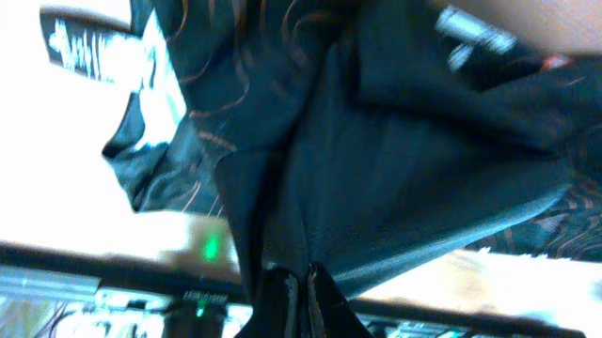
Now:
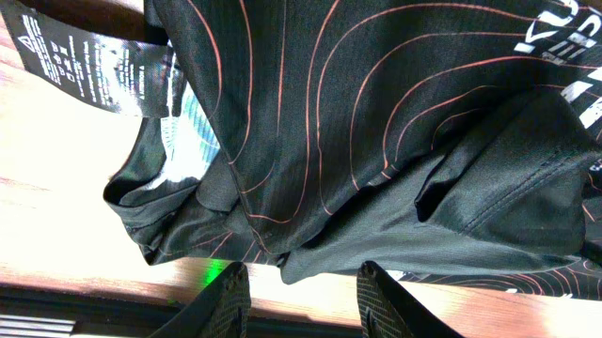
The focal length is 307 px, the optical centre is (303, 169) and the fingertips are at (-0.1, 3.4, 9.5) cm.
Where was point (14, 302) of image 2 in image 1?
[48, 263]
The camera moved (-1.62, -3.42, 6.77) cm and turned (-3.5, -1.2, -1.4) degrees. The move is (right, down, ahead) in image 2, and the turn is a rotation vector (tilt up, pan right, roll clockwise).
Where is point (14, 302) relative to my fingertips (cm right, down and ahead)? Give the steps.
Same point in image 1: (48, 263)
Lens distortion: small
Without the rotation = (48, 263) rotated by (3.5, 1.2, 1.4) degrees = (61, 236)
Shift in y = 236 − 302 = -66 px
Pixels from centre = 236 − 169 = 67 px
Depth = (focal length × move down − pixels from centre × move ahead) ÷ shift = (307 × (-3.42) − 67 × 6.77) ÷ (-66) = (-1049.94 − 453.59) ÷ (-66) = -1503.53 ÷ (-66) = 22.8 cm
Right of the camera ≈ -21.7 cm
Down from the camera ≈ 10.0 cm
Offset = (right, down, depth) − fingertips = (-21.7, 10.0, 22.8) − (-0.1, 3.4, 9.5) = (-21.6, 6.6, 13.3) cm
Between the fingers? no
